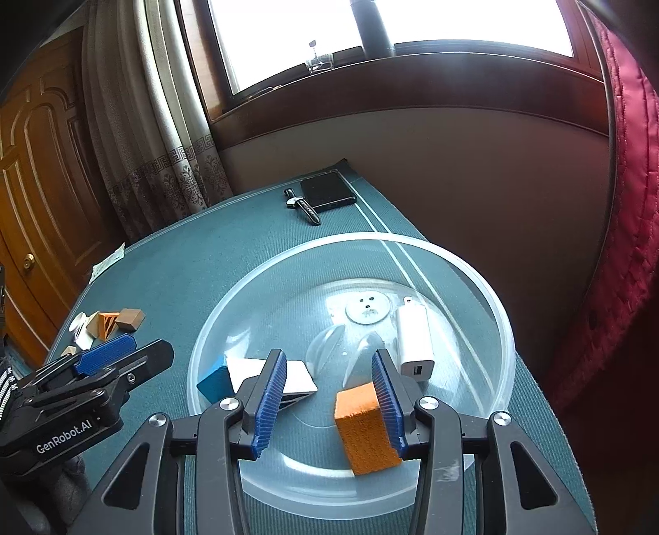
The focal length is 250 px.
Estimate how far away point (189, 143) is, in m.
0.616
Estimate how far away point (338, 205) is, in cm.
37.0
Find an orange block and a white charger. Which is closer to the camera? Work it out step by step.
Orange block: at (358, 417), depth ≈ 11.7 cm
White charger: at (415, 353), depth ≈ 13.8 cm
Compare the depths: 11.7 < 13.8
Closer to the camera: orange block
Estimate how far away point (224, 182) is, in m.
0.737
